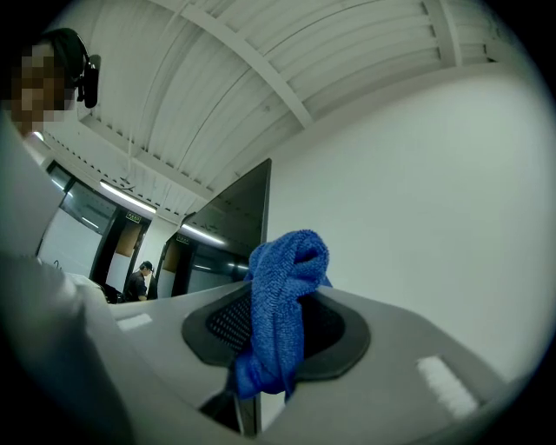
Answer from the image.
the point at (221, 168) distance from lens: 162.5 cm
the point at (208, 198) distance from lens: 193.1 cm
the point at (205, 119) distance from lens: 105.1 cm
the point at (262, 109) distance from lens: 103.1 cm
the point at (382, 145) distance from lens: 50.8 cm
